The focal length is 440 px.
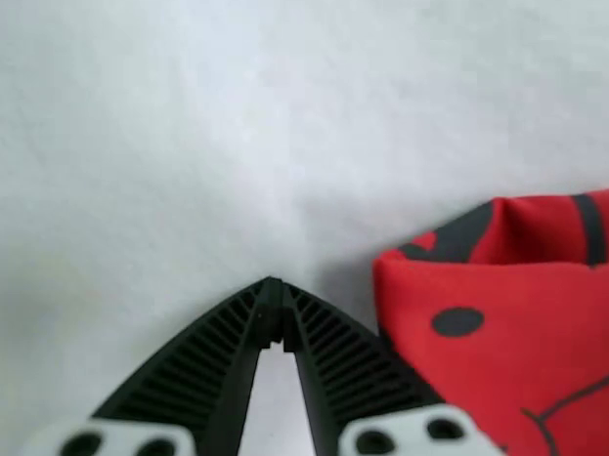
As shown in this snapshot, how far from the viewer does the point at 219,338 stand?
0.331ft

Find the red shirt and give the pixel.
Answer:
[509, 306]

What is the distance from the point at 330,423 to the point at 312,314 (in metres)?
0.035

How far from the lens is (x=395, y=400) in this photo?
8.6 centimetres

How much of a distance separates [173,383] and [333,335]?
37mm

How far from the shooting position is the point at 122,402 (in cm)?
8.2

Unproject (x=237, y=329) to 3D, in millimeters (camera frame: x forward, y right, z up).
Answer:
(108, -16, -25)

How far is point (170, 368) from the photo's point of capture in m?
0.091

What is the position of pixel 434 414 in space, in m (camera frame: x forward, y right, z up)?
(0.080, 0.023, -0.033)

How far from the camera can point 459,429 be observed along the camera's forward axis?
7.8cm

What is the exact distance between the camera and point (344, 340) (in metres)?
0.102

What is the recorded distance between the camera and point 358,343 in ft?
0.328

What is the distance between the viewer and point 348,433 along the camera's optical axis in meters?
0.075
